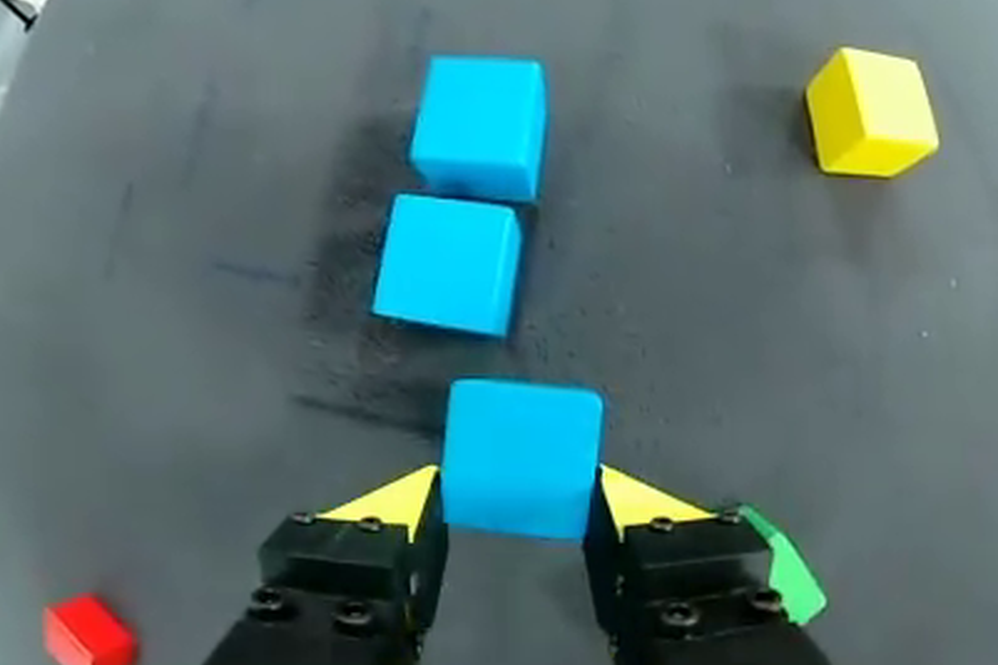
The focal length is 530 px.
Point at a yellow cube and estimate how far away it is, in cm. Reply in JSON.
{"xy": [874, 128], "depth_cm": 11.7}
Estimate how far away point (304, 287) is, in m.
0.156
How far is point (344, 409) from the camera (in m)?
0.149
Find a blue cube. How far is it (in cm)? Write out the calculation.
Location: (521, 457)
Opposite edges: (443, 448), (596, 467)
Size in the image = √((596 − 443)² + (467 − 448)²) = 154 px
Physical size ≈ 3.1 cm
Distance from the camera = focal length × physical size ÷ size in the image = 530 × 3.1 ÷ 154 = 10.7 cm
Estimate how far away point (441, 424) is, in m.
0.146
